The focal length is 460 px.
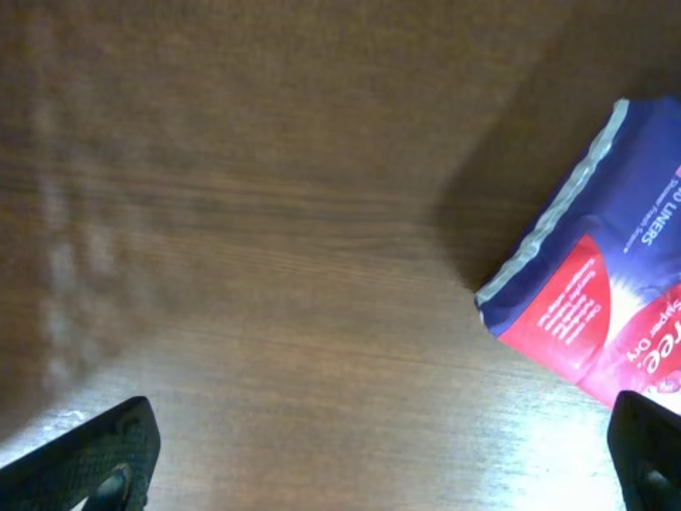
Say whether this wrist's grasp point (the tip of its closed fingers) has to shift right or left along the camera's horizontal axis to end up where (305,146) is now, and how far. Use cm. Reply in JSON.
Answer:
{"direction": "left", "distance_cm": 2.7}

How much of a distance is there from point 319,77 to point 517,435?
24.2cm

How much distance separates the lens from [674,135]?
7.38 inches

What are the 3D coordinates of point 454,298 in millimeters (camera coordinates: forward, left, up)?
(263, -67, -25)

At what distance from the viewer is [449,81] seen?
23.7 centimetres

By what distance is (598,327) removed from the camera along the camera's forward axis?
203 mm

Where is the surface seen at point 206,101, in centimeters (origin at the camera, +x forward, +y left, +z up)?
(24.9, 6.9, 8.1)

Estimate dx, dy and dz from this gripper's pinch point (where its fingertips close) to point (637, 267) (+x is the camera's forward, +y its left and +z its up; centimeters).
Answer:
(9.9, -12.5, 2.9)

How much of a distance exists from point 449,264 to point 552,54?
0.124 metres

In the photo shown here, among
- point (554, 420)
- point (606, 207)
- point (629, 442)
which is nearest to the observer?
point (629, 442)

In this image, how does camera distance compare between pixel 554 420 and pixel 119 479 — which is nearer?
pixel 119 479

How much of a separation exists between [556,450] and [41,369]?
32.0 cm

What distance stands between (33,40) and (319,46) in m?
0.145

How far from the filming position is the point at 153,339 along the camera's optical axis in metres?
0.282

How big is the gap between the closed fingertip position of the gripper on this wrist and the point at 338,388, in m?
0.192

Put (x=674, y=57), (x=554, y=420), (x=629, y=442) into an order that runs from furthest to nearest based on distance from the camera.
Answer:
(x=554, y=420) > (x=674, y=57) > (x=629, y=442)

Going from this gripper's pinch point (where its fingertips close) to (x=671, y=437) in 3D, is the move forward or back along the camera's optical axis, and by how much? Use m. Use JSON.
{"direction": "back", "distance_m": 0.024}

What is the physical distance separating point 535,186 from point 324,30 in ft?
0.456

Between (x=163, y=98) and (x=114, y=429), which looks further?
(x=163, y=98)

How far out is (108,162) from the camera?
0.854 feet

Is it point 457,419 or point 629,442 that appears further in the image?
point 457,419

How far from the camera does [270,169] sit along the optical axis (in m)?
0.254

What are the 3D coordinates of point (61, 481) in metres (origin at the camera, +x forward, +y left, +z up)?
(0.073, 0.041, -0.034)

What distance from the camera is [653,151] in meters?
0.188

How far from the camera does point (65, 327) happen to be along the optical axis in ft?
0.932

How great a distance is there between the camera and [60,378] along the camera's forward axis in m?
0.292

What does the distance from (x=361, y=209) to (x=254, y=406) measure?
13.8cm
